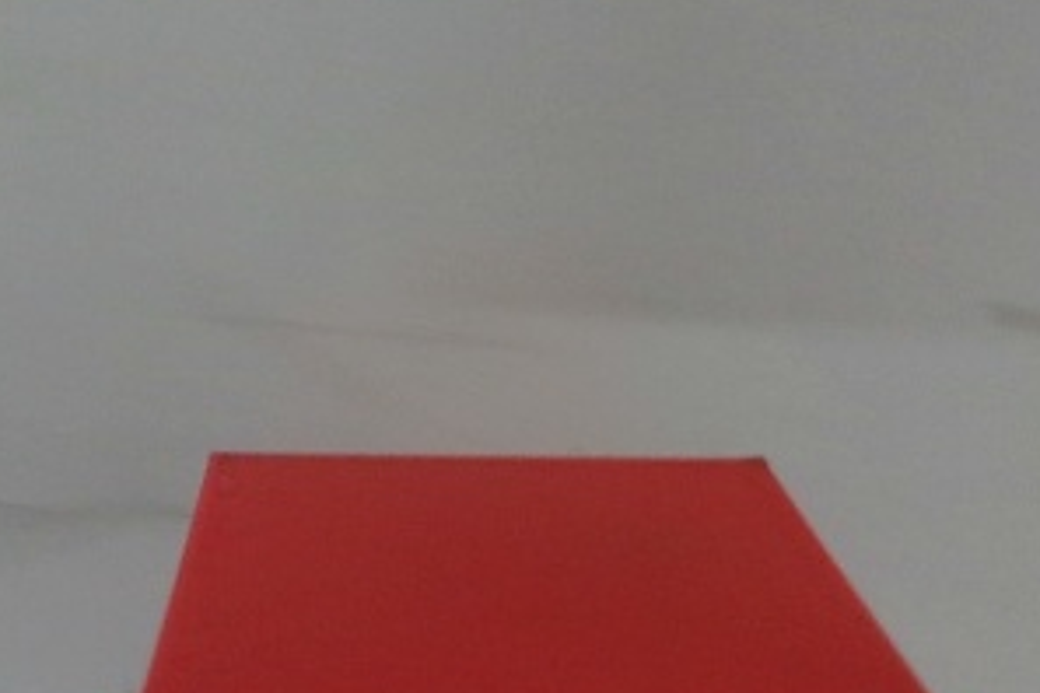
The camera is 20.2 cm above the table.
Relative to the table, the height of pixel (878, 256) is 0.0 cm.
